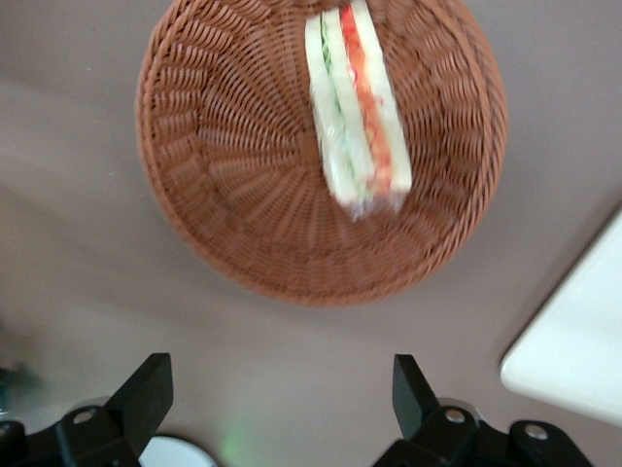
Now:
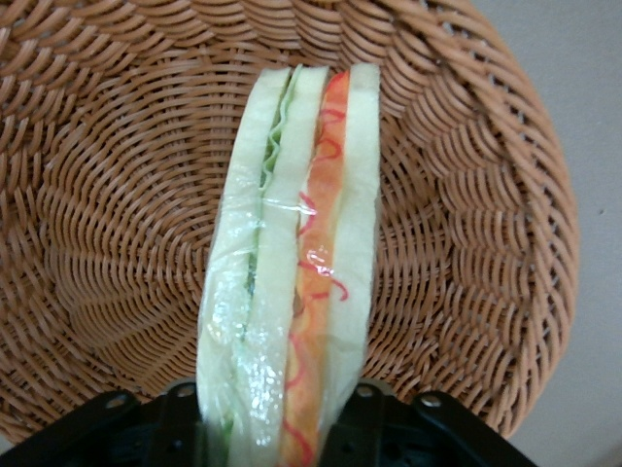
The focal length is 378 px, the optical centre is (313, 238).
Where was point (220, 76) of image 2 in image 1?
[279, 32]
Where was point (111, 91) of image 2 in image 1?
[224, 62]
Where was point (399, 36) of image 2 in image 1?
out of view
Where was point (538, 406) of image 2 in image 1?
[532, 186]
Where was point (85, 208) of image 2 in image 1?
[225, 133]
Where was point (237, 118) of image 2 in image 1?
[295, 51]
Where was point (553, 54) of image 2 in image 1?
out of view
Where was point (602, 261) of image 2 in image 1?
[543, 71]
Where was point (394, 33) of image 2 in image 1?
out of view
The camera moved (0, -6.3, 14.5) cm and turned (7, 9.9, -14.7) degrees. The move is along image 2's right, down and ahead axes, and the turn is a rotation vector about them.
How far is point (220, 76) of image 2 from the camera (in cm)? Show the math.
Match in image 1: (279, 32)
Lens distortion: small
Without the rotation = (279, 32) rotated by (-7, -9.9, 14.7) degrees = (262, 75)
Disparity in x = 262 - 220 = 42 px
Pixels from centre = 262 - 313 = -51 px
Depth = (focal length × move right - pixels from centre × move ahead) / disparity = (378 × 0 - (-51) × 14.5) / 42 = (0 - (-739.5)) / 42 = 739.5 / 42 = 17.6 cm
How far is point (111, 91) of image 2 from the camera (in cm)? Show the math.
Match in image 1: (224, 62)
Lens distortion: small
Without the rotation = (224, 62) rotated by (-7, -9.9, 14.7) degrees = (202, 84)
Disparity in x = 202 - 111 = 91 px
Pixels from centre = 202 - 313 = -111 px
Depth = (focal length × move right - pixels from centre × move ahead) / disparity = (378 × 0 - (-111) × 14.5) / 91 = (0 - (-1609.5)) / 91 = 1609.5 / 91 = 17.7 cm
